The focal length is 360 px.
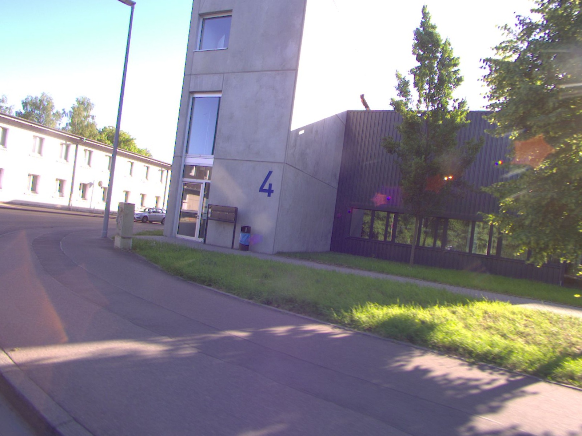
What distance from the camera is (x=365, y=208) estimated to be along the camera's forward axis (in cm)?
1933

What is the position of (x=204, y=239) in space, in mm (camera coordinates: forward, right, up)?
(15169, -3624, -874)

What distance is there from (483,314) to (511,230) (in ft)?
5.82

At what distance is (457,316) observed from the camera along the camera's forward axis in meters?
6.46

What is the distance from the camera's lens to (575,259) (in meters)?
5.85

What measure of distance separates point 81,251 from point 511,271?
1749 cm

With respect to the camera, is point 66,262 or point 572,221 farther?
point 66,262

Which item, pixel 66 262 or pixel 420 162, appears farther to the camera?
pixel 420 162

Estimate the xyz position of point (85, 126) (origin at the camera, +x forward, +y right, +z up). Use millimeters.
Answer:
(67406, -37438, 15993)

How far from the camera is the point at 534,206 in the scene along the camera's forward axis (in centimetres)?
576

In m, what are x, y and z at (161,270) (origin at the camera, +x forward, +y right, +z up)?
(8.56, -3.05, -1.19)

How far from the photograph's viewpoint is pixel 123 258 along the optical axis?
981 centimetres

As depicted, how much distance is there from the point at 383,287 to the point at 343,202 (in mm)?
11924

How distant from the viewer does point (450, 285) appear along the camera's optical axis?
10.9m

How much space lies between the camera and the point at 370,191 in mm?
19458

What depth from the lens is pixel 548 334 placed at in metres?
5.81

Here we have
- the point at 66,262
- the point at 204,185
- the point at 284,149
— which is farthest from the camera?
the point at 204,185

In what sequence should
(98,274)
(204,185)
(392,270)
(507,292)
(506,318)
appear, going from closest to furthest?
(506,318), (98,274), (507,292), (392,270), (204,185)

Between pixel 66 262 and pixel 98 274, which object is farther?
pixel 66 262

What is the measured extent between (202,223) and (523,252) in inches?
571

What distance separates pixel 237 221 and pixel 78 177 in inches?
1031

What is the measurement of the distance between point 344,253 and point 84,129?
214 ft

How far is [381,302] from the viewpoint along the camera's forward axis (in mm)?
6703
